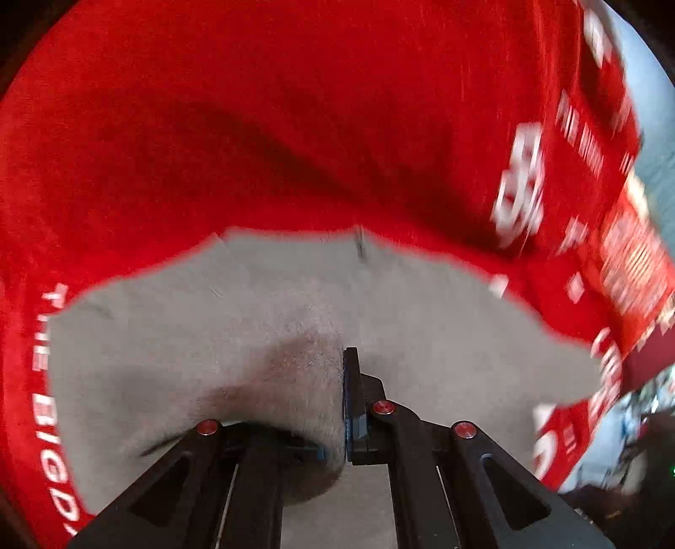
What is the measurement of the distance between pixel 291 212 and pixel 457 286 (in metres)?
0.18

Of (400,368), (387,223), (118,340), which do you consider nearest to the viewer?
(118,340)

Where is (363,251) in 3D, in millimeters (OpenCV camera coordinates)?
(21, -31, 222)

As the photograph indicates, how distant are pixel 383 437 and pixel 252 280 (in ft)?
0.45

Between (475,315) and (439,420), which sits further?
(475,315)

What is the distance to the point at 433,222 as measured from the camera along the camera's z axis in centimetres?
26.6

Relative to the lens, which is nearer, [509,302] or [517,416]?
[517,416]

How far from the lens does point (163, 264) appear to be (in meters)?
0.16

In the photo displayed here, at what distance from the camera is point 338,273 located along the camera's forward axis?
20.2 centimetres

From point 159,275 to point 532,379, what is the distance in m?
0.37

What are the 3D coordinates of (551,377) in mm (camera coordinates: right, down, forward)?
(272, 113, 234)

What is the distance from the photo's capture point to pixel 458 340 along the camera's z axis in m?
0.21

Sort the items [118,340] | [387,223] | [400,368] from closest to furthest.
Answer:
[118,340] < [400,368] < [387,223]

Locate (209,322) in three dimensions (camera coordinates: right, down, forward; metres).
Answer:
(-0.080, 0.021, 0.147)

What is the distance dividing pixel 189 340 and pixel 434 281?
0.690ft

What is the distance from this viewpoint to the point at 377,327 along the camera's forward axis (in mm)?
188

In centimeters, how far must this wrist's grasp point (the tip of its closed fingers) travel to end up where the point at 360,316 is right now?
6.1

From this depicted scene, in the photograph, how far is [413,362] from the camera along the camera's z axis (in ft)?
0.59

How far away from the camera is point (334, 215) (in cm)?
22.2

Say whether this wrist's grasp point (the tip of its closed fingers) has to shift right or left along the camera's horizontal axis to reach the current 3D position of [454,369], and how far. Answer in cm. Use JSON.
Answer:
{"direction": "right", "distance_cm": 9.4}

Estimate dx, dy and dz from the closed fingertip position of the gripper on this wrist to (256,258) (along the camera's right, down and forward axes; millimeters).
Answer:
(-60, -57, 53)

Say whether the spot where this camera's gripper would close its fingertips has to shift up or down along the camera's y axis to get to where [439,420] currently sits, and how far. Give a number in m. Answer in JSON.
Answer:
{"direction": "down", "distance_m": 0.060}

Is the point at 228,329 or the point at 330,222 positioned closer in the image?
the point at 228,329

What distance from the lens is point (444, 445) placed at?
61 mm

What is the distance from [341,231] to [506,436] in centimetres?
24.2

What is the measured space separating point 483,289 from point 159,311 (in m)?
0.31

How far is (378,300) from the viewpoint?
202 millimetres
